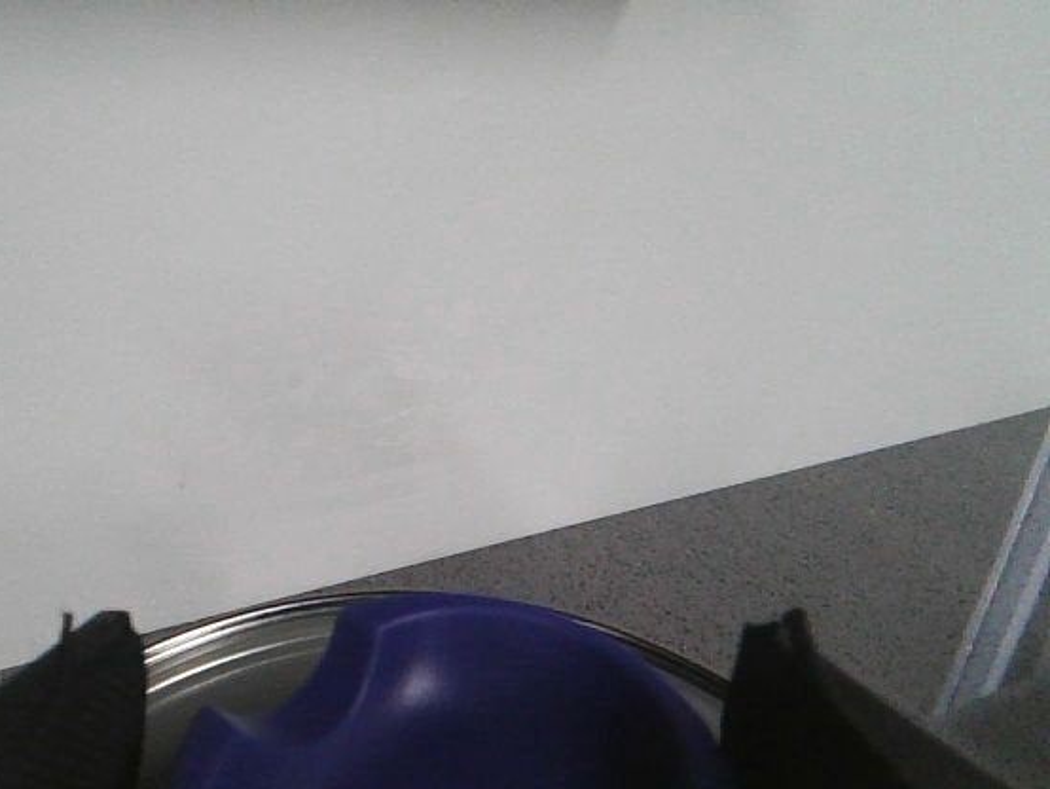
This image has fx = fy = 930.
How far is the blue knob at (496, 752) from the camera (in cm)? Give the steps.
Real span ~ 5.6 cm
Opposite edges: (181, 752), (717, 752)
Apparent span = 717 - 181 = 536 px
Depth = focal length * real span / apparent span = 930 * 5.6 / 536 = 9.7 cm
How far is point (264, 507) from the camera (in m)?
0.39
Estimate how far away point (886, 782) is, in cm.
7.8
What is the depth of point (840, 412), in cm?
51.8
